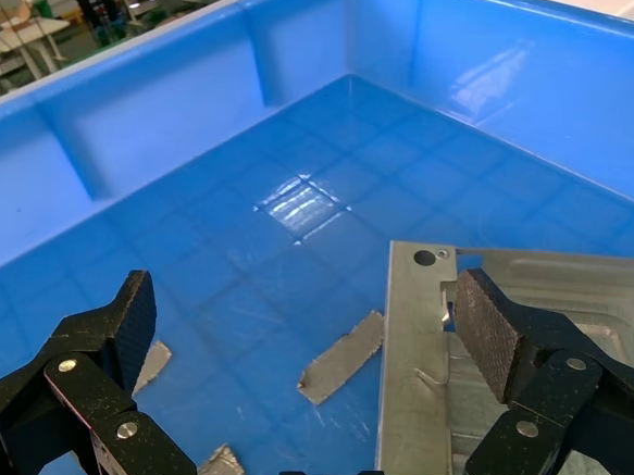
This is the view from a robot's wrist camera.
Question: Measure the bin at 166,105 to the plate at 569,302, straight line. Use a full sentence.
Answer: Taking depth into account, the bin at 166,105 and the plate at 569,302 are 20.9 centimeters apart.

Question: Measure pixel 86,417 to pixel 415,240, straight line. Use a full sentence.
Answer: Taking depth into account, pixel 86,417 and pixel 415,240 are 17.0 centimeters apart.

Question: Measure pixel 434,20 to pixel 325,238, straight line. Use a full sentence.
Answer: Taking depth into account, pixel 434,20 and pixel 325,238 are 13.8 centimeters apart.

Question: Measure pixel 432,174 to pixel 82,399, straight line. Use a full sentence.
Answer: Taking depth into account, pixel 432,174 and pixel 82,399 are 21.0 centimeters apart.

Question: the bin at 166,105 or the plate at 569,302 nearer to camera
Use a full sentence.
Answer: Of the two, the bin at 166,105 and the plate at 569,302, the one nearest the camera is the plate.

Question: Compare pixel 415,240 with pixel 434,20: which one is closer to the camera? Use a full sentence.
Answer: Of pixel 415,240 and pixel 434,20, the shallower in depth is pixel 415,240.

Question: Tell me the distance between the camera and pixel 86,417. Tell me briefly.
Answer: Looking through the camera, pixel 86,417 is about 8.5 centimeters away.

